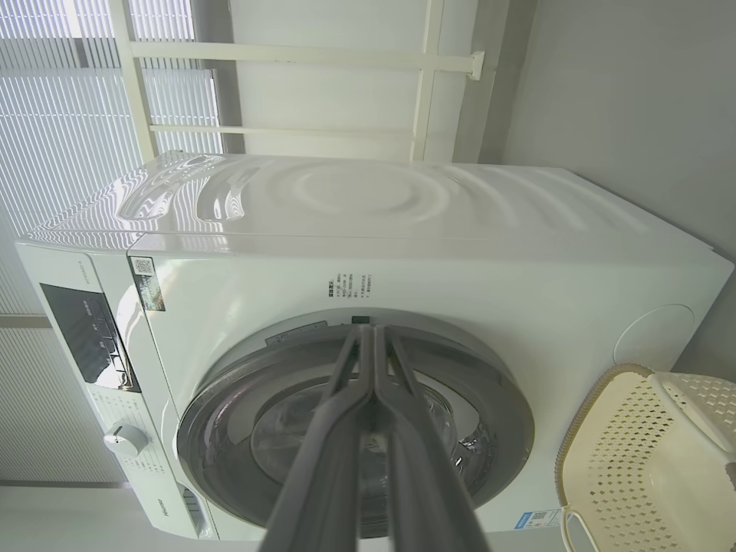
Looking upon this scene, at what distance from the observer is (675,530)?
51.5 cm

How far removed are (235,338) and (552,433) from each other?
492 mm

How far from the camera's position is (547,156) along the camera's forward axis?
0.939 meters

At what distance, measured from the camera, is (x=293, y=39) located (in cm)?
123.3

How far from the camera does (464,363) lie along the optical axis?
1.368 feet

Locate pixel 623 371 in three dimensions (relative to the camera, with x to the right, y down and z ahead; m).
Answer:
(0.317, 0.119, 0.463)

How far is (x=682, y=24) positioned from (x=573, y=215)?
32.9 centimetres

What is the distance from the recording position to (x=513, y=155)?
1.120m

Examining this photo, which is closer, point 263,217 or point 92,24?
point 263,217

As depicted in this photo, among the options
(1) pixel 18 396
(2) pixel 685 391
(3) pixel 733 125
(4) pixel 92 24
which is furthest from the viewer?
(1) pixel 18 396

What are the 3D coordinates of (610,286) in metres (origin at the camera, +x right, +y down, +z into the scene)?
(0.284, 0.012, 0.446)

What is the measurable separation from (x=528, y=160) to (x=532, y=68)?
23.7 cm

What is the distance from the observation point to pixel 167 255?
386 millimetres

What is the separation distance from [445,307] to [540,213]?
241 mm

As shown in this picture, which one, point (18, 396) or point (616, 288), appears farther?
point (18, 396)

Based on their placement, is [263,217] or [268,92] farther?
[268,92]

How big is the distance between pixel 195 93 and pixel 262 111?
23.0 centimetres

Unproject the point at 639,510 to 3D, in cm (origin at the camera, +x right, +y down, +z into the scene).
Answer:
(41.9, 36.3, 55.0)

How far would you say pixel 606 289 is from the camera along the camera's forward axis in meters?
0.446

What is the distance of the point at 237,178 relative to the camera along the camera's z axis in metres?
0.624

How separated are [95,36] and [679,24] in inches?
61.88

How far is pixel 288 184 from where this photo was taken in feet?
2.008

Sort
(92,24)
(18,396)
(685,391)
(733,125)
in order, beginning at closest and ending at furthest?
1. (685,391)
2. (733,125)
3. (92,24)
4. (18,396)
